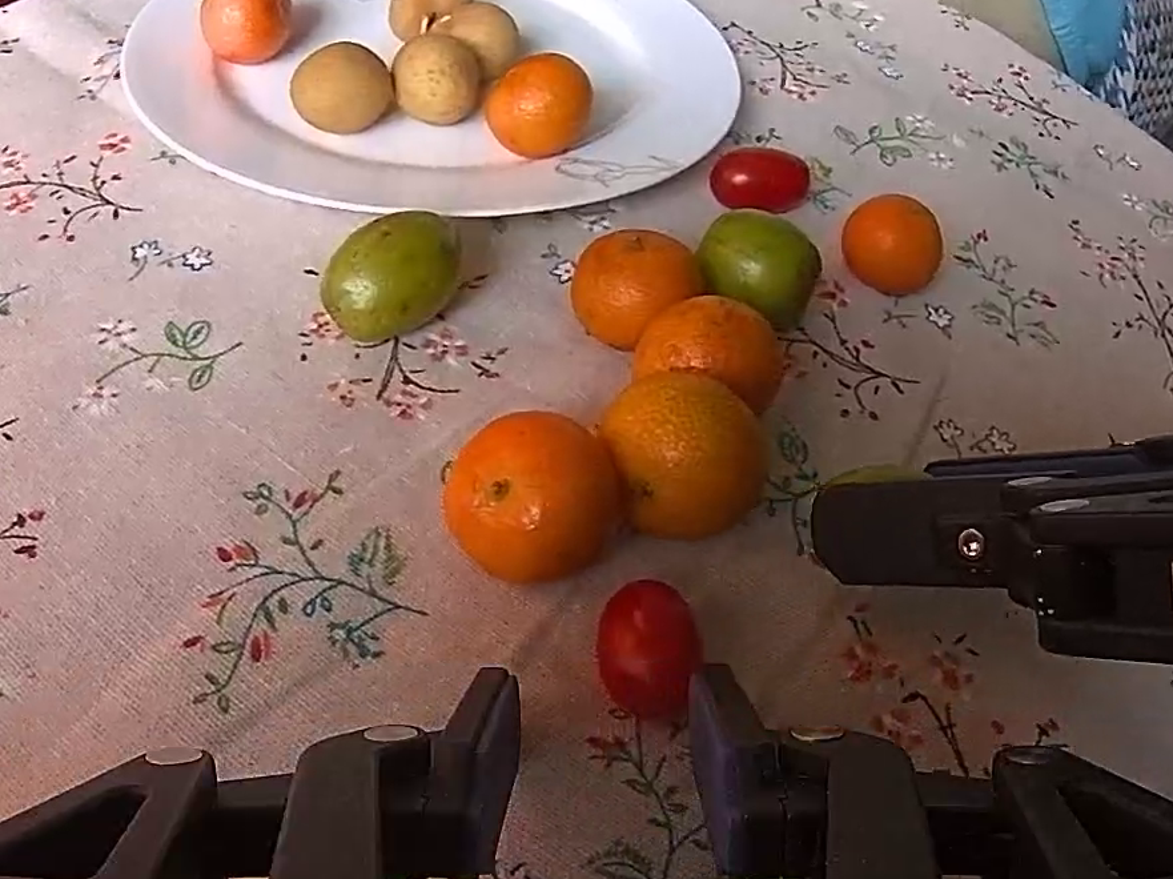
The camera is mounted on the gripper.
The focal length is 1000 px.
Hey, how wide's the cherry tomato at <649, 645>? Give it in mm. My estimate is 20 millimetres.
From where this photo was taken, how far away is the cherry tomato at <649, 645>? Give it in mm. That's 175 millimetres.
